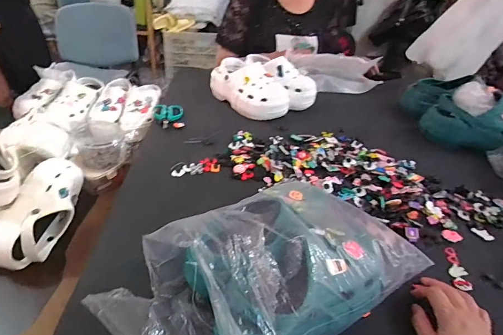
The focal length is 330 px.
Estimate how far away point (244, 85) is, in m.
0.881
